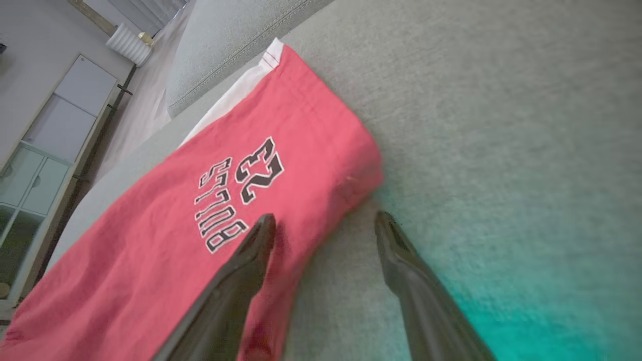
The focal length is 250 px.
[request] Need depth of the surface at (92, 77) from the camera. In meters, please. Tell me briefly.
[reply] In this image, the depth of the surface at (92, 77) is roughly 2.084 meters.
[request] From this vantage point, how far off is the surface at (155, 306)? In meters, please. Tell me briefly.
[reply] The surface at (155, 306) is at a depth of 0.131 meters.
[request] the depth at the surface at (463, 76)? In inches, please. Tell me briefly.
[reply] The camera sees the surface at (463, 76) at a depth of 4.1 inches.
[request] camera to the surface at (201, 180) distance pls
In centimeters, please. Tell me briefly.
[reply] Measured from the camera, the surface at (201, 180) is 15.8 centimeters away.
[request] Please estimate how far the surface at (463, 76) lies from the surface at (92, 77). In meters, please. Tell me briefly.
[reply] The estimated distance from the surface at (92, 77) to the surface at (463, 76) is 3.054 meters.
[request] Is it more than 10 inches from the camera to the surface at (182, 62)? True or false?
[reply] true
